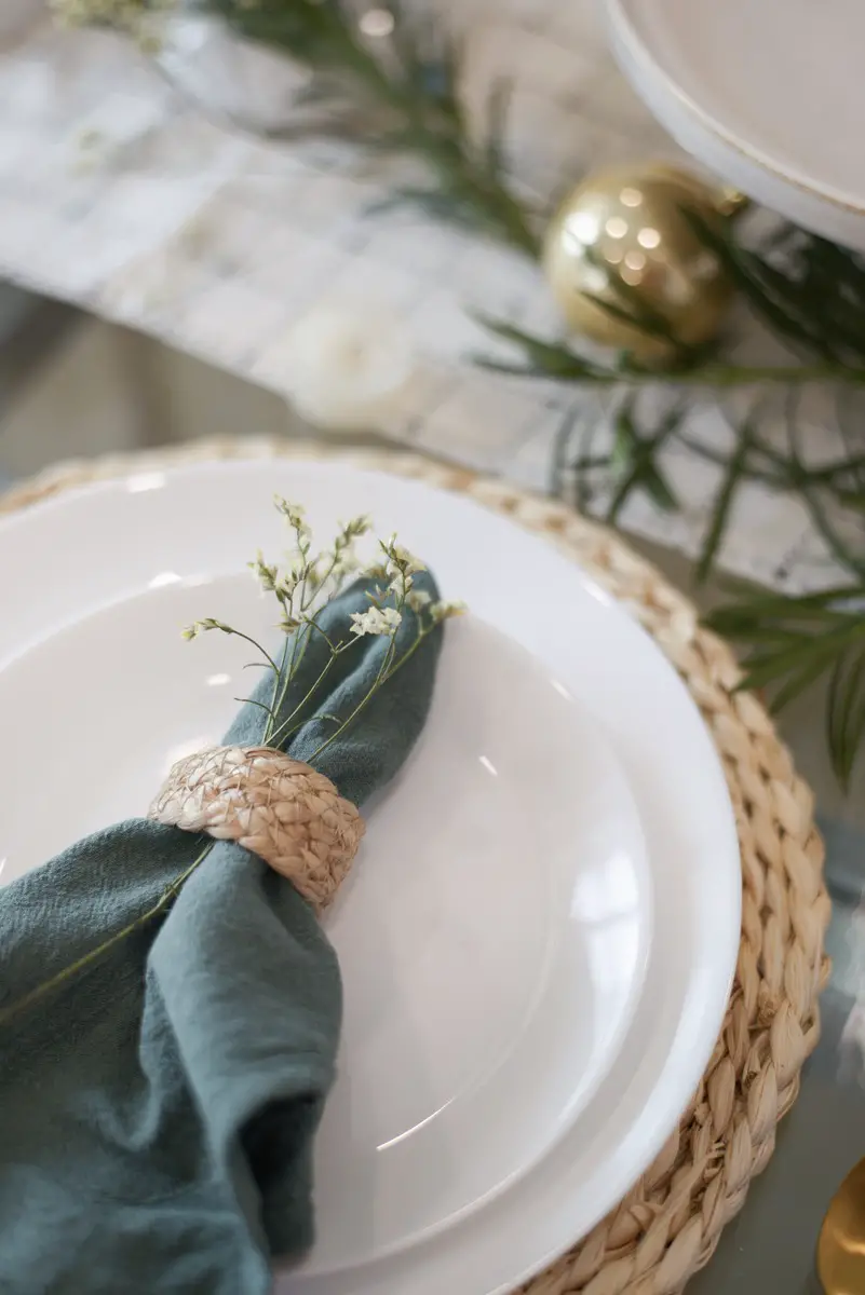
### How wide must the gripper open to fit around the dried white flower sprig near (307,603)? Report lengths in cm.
4.9

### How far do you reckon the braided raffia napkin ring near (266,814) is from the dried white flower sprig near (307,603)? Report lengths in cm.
8.7

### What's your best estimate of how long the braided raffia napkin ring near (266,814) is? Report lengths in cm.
5.1

